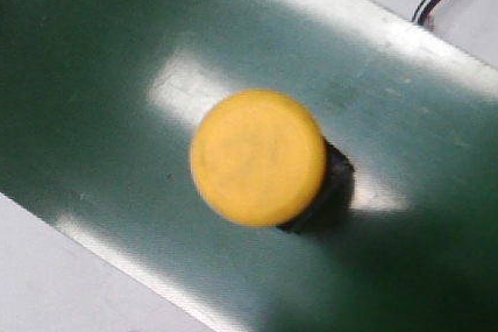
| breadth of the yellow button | 0.031 meters. |
